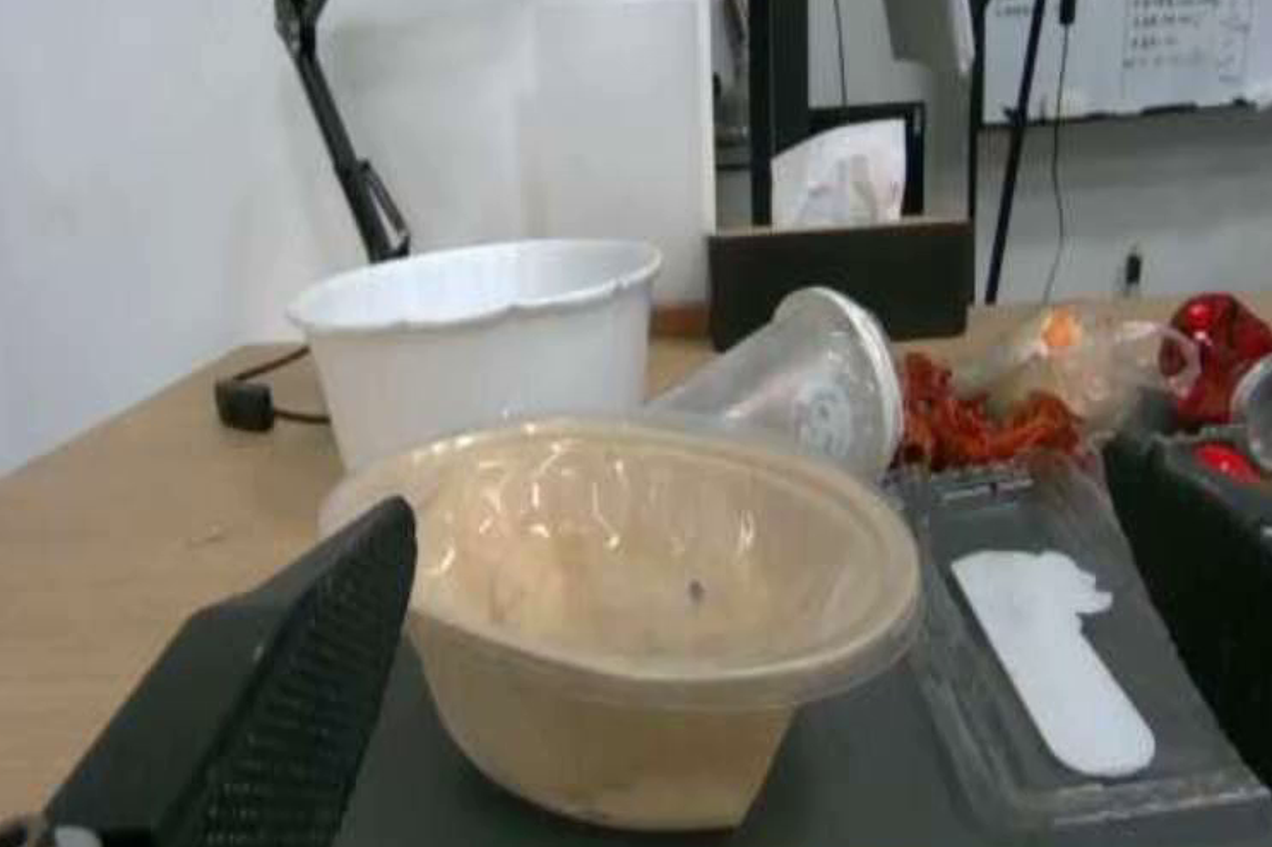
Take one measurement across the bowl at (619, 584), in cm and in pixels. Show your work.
Actual span: about 13.3 cm
Opposite edges: (619, 423), (619, 825)
Span in pixels = 825 - 423 = 402 px
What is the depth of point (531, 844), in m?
0.251
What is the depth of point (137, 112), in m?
0.788
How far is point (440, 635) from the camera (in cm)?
21.4
